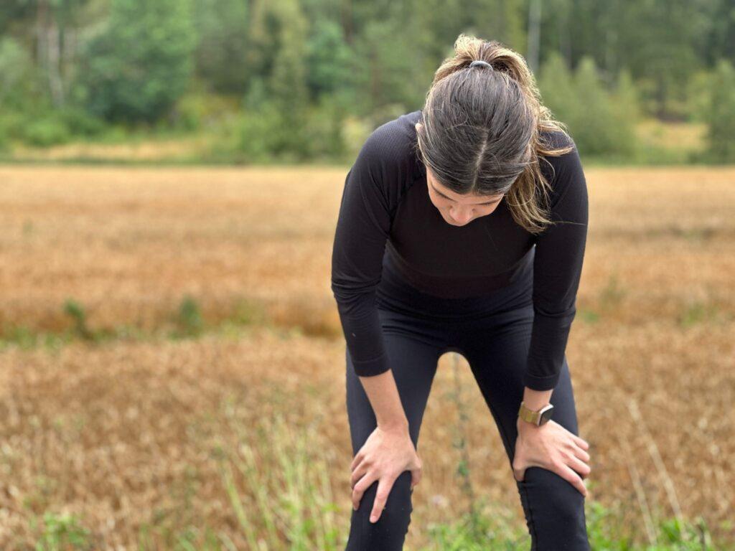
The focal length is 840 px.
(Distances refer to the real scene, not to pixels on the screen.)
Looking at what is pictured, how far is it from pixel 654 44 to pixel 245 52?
2391 centimetres

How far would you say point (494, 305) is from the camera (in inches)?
104

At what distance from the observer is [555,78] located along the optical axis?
44781 millimetres

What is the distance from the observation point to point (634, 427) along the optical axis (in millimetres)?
5223

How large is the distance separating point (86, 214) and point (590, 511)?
14.8 meters

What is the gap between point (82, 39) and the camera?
155ft

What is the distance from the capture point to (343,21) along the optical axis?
58.2 meters

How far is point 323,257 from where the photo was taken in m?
11.8

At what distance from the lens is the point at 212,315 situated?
8633 mm

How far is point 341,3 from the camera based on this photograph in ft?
190

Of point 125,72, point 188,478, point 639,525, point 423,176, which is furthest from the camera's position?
point 125,72

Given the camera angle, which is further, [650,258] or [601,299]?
[650,258]

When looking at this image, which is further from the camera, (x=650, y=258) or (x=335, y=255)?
(x=650, y=258)

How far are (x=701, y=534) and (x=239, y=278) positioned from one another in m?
7.43

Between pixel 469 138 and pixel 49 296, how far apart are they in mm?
7852

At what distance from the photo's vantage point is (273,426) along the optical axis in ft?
16.6

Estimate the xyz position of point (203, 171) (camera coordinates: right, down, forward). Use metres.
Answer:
(-5.98, -3.78, 30.73)

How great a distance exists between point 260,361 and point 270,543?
285cm

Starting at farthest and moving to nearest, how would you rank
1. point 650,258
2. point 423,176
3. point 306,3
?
point 306,3, point 650,258, point 423,176

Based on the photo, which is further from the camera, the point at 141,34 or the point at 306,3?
the point at 306,3

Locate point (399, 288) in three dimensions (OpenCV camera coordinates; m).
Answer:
(0.10, 0.04, 2.66)

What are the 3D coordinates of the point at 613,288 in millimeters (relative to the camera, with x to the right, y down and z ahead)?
(2603, 141, 8930)

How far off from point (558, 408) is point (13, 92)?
49100mm
